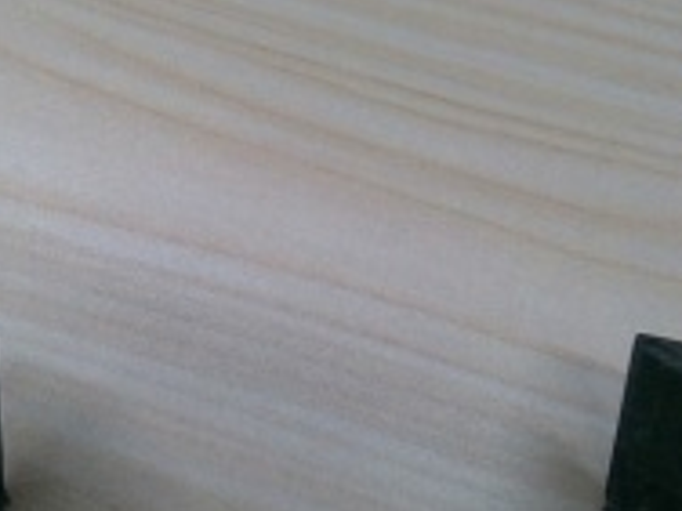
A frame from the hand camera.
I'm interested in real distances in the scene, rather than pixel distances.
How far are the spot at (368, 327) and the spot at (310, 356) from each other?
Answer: About 0.010 metres.
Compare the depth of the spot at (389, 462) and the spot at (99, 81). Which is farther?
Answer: The spot at (99, 81).
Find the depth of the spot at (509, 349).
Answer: About 0.114 metres.
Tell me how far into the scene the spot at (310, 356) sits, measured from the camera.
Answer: About 0.109 metres.
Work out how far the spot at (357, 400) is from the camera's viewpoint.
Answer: About 0.106 metres.
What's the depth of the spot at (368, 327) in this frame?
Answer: About 0.113 metres.
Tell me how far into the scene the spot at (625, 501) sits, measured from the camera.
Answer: About 0.097 metres.
